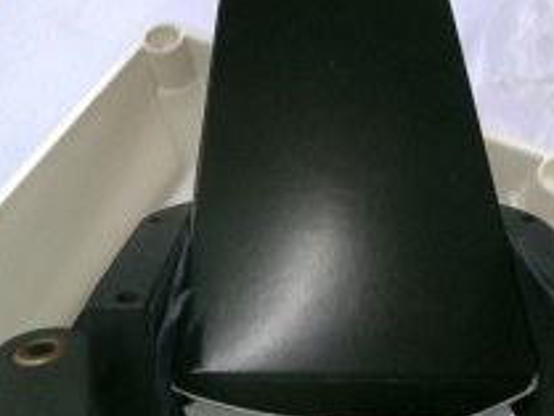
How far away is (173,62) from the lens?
0.838 ft

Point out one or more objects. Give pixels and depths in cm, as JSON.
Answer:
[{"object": "carton", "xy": [343, 157], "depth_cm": 9.6}]

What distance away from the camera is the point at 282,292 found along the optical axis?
0.083m

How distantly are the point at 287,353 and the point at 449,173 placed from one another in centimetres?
4.0

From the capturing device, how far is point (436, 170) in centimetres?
9.4

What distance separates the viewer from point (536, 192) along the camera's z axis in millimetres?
210

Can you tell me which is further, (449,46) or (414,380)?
(449,46)

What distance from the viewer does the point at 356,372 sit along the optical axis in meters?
0.076

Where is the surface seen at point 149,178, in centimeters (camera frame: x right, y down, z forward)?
(-6.4, -1.5, 29.1)

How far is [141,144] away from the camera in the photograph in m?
0.274

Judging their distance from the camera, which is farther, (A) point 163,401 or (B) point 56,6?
(B) point 56,6

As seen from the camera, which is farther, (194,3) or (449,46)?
(194,3)

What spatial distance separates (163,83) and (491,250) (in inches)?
8.15

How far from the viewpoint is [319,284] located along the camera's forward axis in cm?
8.4

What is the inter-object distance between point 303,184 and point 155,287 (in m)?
0.030

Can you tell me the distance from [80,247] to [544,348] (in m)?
0.224

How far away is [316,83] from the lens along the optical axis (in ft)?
0.360

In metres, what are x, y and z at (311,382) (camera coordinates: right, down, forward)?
(0.005, 0.023, 0.076)
